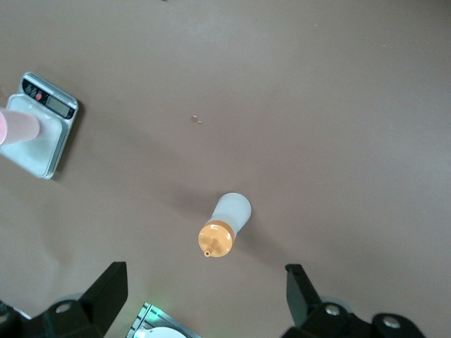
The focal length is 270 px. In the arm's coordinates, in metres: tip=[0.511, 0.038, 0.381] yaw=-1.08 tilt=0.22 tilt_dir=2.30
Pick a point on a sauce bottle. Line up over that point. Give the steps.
Sauce bottle: at (225, 224)
Where the gripper would land: (262, 167)
Error right in the image ≈ -0.044 m
Error up in the image ≈ -0.067 m
Image right, in the arm's axes = (cos(yaw), sin(yaw)) = (cos(-1.08), sin(-1.08)) = (0.471, -0.882)
Image up, in the arm's axes = (-sin(yaw), cos(yaw)) = (0.882, 0.471)
Move = error right × image right + error up × image up = -0.044 × (0.471, -0.882) + (-0.067) × (0.882, 0.471) = (-0.080, 0.007) m
Target = tip + move = (0.511, 0.038) + (-0.080, 0.007) = (0.431, 0.045) m
Length of the move = √((-0.080)² + 0.007²) = 0.080 m
Lined up already (within 0.02 m)? 0.080 ≥ 0.02, so no
